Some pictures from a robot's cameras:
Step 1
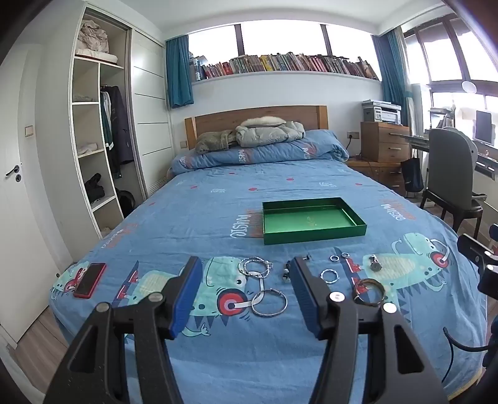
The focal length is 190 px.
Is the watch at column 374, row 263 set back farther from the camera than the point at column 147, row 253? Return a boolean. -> false
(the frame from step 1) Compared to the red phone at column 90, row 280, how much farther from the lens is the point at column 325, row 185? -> The range offset of the point at column 325, row 185 beyond the red phone at column 90, row 280 is 498 mm.
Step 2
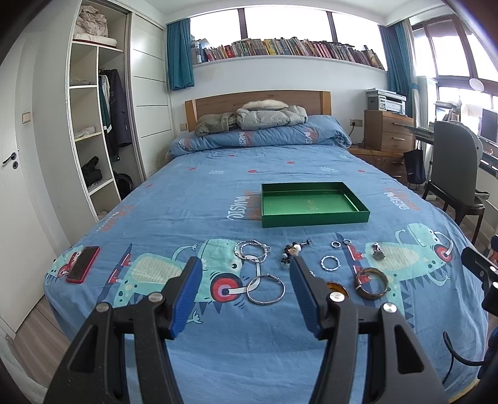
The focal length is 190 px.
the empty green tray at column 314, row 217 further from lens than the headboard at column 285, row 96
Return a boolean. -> false
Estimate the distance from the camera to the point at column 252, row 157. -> From where the picture was taken, the point at column 252, row 157 is about 1183 mm away.
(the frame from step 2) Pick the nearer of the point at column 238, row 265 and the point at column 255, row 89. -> Between the point at column 238, row 265 and the point at column 255, row 89, the lens is nearest to the point at column 238, row 265.
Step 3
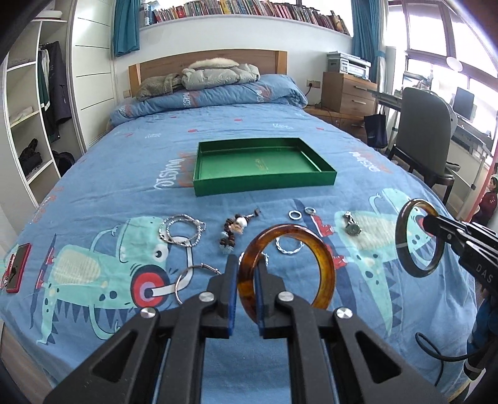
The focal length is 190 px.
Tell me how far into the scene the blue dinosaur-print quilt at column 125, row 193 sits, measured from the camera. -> The blue dinosaur-print quilt at column 125, row 193 has a depth from the camera of 381 mm.
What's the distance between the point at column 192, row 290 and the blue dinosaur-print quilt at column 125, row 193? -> distance from the point at column 192, row 290 to the blue dinosaur-print quilt at column 125, row 193 is roughly 300 mm
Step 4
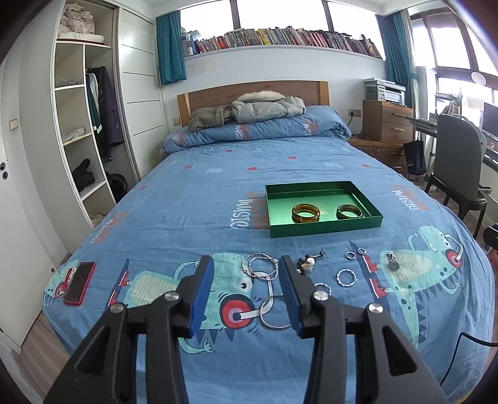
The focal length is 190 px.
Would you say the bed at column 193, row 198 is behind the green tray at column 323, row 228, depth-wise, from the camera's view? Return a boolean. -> true
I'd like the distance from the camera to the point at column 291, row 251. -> Relative to the camera, the point at column 291, row 251 sits at a depth of 395 mm.
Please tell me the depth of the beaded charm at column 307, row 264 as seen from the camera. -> The camera is separated from the beaded charm at column 307, row 264 by 347 mm.
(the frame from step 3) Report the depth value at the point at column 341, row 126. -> Measured from the camera, the point at column 341, row 126 is 1637 mm away.
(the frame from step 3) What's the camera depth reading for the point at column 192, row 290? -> Looking through the camera, the point at column 192, row 290 is about 227 mm away.
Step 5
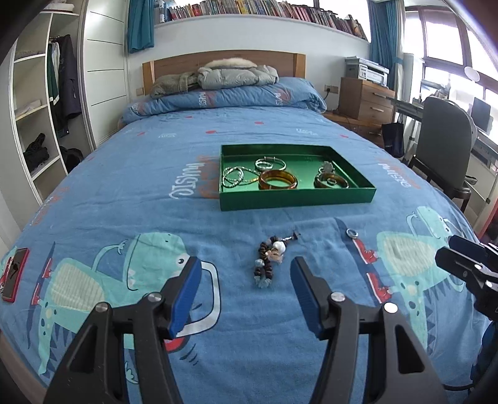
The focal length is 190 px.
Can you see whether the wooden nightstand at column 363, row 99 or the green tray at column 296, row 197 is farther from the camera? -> Between the wooden nightstand at column 363, row 99 and the green tray at column 296, row 197, the object deeper in the scene is the wooden nightstand.
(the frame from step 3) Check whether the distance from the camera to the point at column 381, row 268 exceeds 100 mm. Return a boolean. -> true
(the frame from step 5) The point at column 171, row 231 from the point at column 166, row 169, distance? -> Measured in 3D, the distance from the point at column 171, row 231 to the point at column 166, row 169 is 221 mm.
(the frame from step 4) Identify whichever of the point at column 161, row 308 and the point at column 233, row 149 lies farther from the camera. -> For the point at column 161, row 308 versus the point at column 233, row 149, the deeper object is the point at column 233, row 149.
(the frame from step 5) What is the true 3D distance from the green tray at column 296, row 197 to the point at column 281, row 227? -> Measured point to point, the green tray at column 296, row 197 and the point at column 281, row 227 are 62 mm apart.
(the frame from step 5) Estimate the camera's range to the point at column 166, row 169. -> In camera coordinates, the point at column 166, row 169 has a depth of 433 mm.
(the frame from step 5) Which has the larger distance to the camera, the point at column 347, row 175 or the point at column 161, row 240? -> Seen from the camera, of the point at column 347, row 175 and the point at column 161, row 240 the further one is the point at column 347, row 175.
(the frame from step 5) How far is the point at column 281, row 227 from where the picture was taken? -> The camera depth at the point at column 281, row 227 is 279 mm.
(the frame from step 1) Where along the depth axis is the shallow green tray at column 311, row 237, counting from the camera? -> From where the picture was taken, the shallow green tray at column 311, row 237 is about 485 mm away.
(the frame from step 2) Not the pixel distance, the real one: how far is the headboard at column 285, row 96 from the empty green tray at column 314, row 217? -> Going straight from the headboard at column 285, row 96 to the empty green tray at column 314, row 217 covers 1745 mm.
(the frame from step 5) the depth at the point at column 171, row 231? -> Along the camera's viewing axis, the point at column 171, row 231 is 276 mm out.
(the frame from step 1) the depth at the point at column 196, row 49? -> The point at column 196, row 49 is at a depth of 1732 mm.
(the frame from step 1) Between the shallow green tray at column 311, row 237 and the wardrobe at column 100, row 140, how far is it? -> The actual distance between the wardrobe at column 100, row 140 and the shallow green tray at column 311, row 237 is close to 1509 mm.
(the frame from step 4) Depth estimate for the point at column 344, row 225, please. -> As far as I can tell, the point at column 344, row 225 is 415 mm from the camera.
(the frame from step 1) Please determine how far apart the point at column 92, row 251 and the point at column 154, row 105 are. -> As the crow flies, the point at column 92, row 251 to the point at column 154, row 105 is 1680 mm.
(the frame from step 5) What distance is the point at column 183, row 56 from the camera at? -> Looking through the camera, the point at column 183, row 56 is about 1283 mm away.
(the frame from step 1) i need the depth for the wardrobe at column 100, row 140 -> The distance between the lens and the wardrobe at column 100, row 140 is 1049 mm.
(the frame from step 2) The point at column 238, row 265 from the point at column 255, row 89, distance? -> A straight line from the point at column 238, row 265 to the point at column 255, row 89 would be 1948 mm long.
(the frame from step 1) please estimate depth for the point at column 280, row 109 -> Looking through the camera, the point at column 280, row 109 is about 1816 mm away.
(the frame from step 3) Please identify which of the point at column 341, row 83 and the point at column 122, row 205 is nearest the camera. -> Between the point at column 341, row 83 and the point at column 122, row 205, the lens is nearest to the point at column 122, row 205.
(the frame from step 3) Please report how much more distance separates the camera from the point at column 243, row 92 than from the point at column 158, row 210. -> Measured from the camera, the point at column 243, row 92 sits behind the point at column 158, row 210 by 904 mm.
